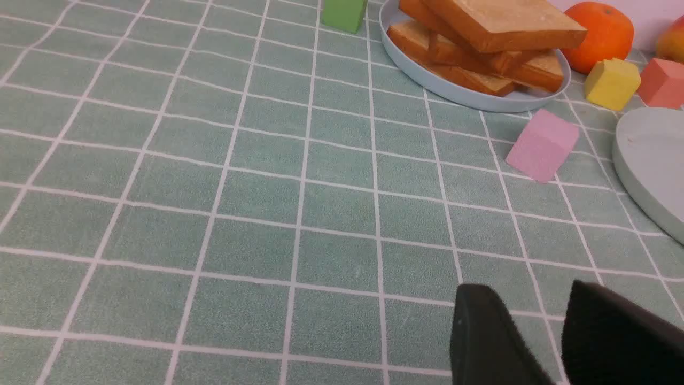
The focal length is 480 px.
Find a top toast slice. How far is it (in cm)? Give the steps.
Pixel: (502, 25)
Edge pixels: (450, 26), (582, 26)
Apparent span = 582 - 450 = 132 px
Real span ≈ 10.6 cm
Distance = focal length · real span / apparent span = 480 · 10.6 / 132 = 38.5 cm
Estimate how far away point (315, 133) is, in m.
0.328
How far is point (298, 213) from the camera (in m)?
0.274
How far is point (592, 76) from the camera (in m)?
0.453
